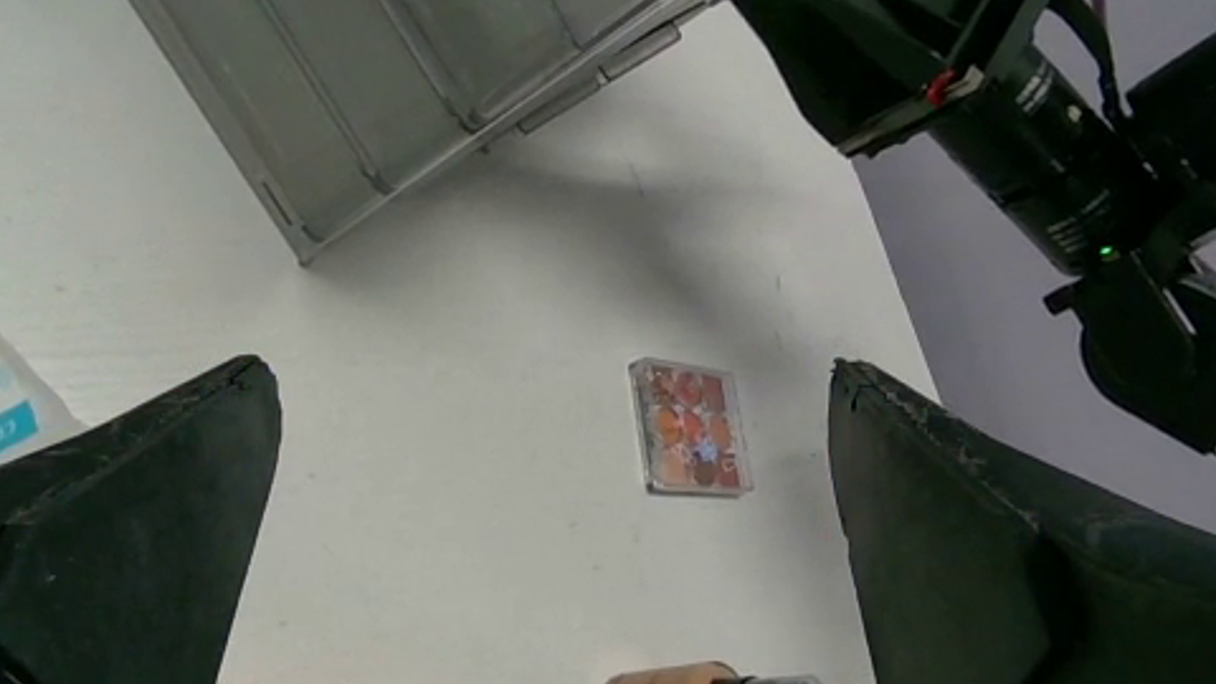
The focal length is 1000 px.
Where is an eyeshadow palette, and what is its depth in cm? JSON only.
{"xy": [685, 401], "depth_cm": 51.0}
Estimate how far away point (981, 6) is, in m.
0.39
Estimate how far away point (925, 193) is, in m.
0.80
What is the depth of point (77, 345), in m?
0.32
